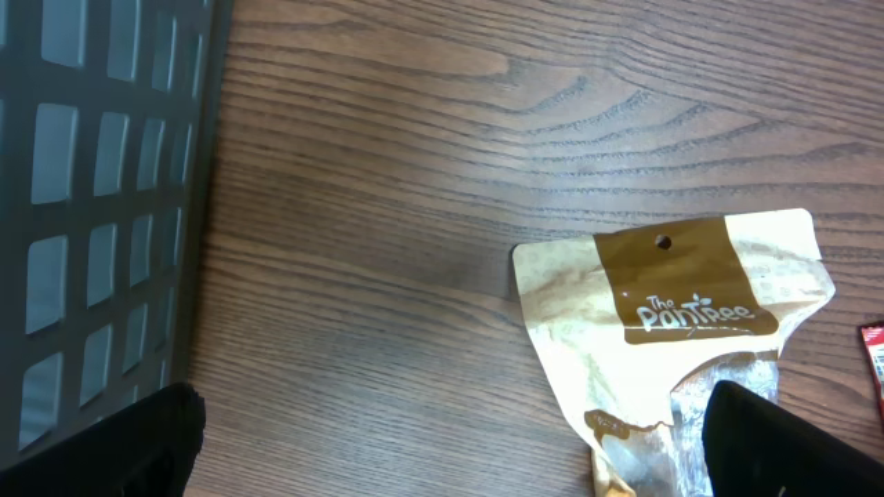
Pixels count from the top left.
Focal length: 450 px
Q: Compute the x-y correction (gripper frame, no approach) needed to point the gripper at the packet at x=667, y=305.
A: right by 10.7 centimetres, then down by 4.6 centimetres
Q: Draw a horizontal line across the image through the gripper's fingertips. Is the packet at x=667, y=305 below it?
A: no
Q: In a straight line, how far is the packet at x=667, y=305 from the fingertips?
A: 16.0 centimetres
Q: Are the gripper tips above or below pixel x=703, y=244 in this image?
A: below
